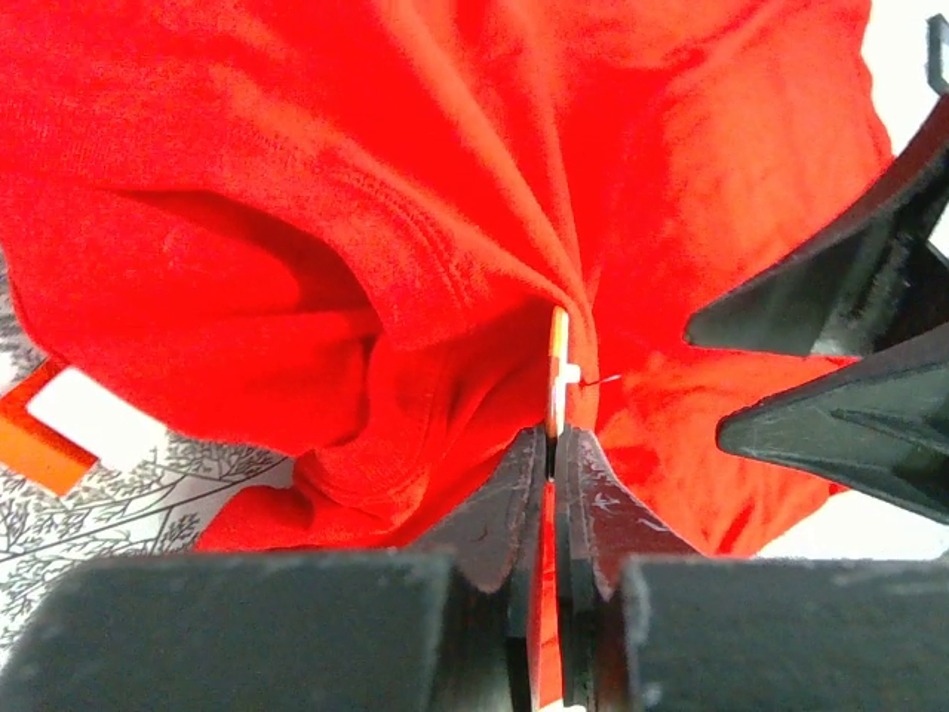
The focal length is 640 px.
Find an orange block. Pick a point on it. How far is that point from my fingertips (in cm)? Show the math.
Where the fingertips would meet: at (558, 443), depth: about 14.9 cm
Orange block: at (17, 441), depth: about 15.9 cm
Ahead = object depth - fingertip depth = 15.9 - 14.9 = 1.0 cm
Right of the fingertips: about -13.7 cm
Down from the fingertips: about 0.1 cm
Distance = sqrt(ahead^2 + right^2 + down^2) = sqrt(1.0^2 + (-13.7)^2 + 0.1^2) = 13.7 cm
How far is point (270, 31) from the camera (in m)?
0.19
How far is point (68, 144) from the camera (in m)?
0.17
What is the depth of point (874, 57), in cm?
48.1
